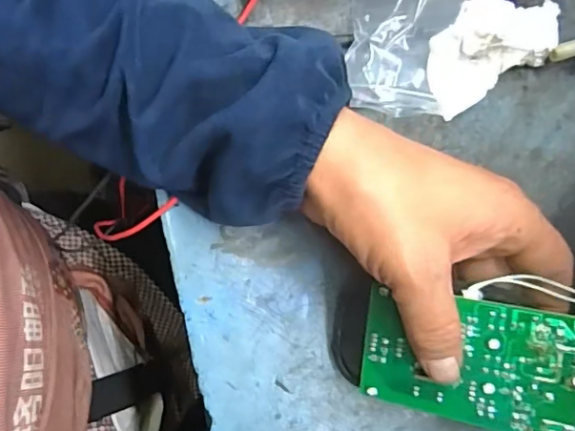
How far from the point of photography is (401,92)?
0.32m

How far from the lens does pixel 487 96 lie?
36.8cm

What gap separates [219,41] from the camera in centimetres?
26.2

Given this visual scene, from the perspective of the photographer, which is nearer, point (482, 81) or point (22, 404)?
point (22, 404)

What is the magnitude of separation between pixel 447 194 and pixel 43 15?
21.2 cm

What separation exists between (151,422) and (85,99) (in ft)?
1.18

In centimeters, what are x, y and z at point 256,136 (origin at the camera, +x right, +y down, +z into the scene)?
(-1.5, -3.5, 23.9)

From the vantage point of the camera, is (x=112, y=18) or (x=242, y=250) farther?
(x=242, y=250)

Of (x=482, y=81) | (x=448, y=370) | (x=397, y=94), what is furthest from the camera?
(x=482, y=81)

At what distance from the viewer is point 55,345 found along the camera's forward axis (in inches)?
13.46

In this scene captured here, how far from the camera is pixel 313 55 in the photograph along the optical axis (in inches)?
9.41

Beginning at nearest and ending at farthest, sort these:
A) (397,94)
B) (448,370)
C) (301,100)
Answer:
(301,100) → (448,370) → (397,94)

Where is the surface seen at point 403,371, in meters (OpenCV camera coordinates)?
(0.058, 0.080, 0.290)

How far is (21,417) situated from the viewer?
28.9 centimetres

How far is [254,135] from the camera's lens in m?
0.24

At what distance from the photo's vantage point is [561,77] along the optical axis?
37.8cm

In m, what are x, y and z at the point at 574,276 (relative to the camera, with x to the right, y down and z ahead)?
(0.136, 0.029, 0.284)

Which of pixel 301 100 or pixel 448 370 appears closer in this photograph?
pixel 301 100

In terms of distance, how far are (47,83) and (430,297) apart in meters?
0.22

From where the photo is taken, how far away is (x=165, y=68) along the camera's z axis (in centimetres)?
25.2

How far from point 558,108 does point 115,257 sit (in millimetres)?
401

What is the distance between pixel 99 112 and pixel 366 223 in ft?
0.49

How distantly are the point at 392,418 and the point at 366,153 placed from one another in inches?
6.47
